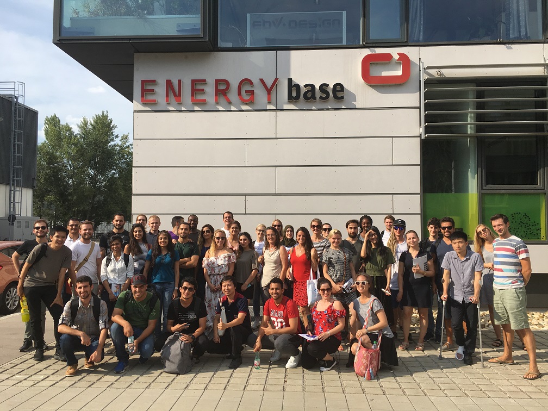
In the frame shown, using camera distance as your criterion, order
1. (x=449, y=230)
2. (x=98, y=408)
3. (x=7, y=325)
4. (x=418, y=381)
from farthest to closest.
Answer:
(x=7, y=325) → (x=449, y=230) → (x=418, y=381) → (x=98, y=408)

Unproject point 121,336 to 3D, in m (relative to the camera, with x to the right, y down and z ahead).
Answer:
(-1.86, 1.60, 6.06)

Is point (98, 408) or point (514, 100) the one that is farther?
point (514, 100)

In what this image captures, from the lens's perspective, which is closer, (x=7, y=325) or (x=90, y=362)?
(x=90, y=362)

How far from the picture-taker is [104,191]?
49719mm

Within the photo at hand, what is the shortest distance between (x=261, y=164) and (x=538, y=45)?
6.07 meters

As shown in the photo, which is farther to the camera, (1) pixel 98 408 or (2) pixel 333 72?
(2) pixel 333 72

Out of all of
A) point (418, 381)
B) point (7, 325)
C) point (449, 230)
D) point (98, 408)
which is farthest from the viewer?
point (7, 325)

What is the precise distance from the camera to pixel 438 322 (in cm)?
784

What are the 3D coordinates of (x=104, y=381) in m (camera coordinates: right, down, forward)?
(-1.90, 1.97, 5.54)

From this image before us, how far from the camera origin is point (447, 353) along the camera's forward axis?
6.87 meters

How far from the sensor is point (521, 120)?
1004 cm

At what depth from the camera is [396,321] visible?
7805 millimetres

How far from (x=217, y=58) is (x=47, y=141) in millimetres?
45919

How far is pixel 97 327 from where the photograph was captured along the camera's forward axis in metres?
6.17

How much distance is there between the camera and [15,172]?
4034 centimetres

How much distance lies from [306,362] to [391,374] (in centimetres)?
101

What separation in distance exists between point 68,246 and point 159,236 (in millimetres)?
1377

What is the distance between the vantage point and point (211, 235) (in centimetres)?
795

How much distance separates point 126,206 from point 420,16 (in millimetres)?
44298

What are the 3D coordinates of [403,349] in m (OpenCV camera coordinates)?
(1.84, 2.04, 7.04)

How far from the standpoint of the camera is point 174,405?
477cm

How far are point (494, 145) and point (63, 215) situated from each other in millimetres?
46363
